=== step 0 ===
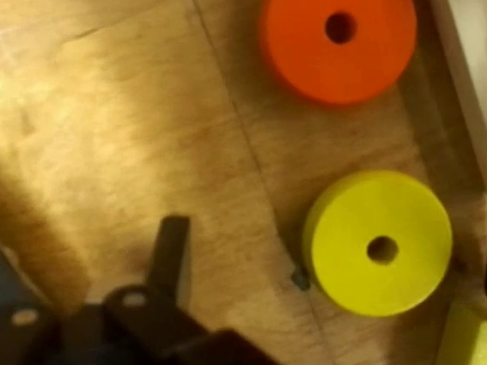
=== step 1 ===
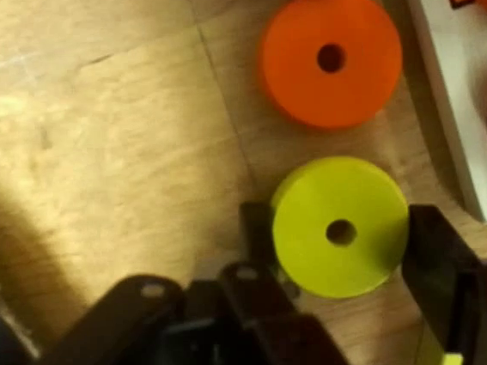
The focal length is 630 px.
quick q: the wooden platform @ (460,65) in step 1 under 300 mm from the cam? Yes.
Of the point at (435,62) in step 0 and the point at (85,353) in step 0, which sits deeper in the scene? The point at (435,62) in step 0.
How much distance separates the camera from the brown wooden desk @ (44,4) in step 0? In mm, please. 149 mm.
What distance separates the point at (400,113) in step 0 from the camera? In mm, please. 162 mm.
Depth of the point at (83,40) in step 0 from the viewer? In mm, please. 151 mm.
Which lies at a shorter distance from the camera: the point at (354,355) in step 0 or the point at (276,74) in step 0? The point at (276,74) in step 0.
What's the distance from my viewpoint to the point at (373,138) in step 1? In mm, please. 176 mm.
